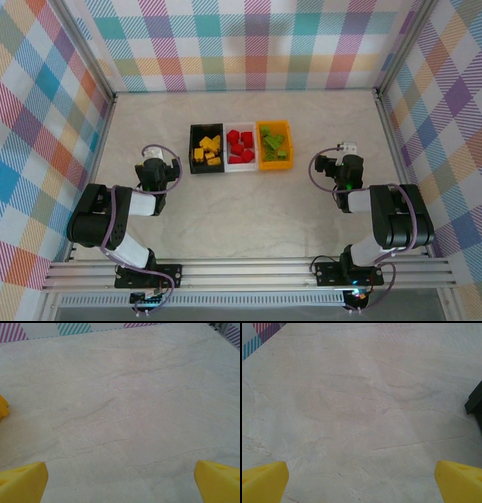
Tell me how to nudge the arm so it's aiming right at the black bin at (475, 402). Answer: 12.9 cm to the right; 1.2 cm up
How far should I advance the hand so its fingertips are level with the black bin at (475, 402)? Answer: roughly 8.4 cm
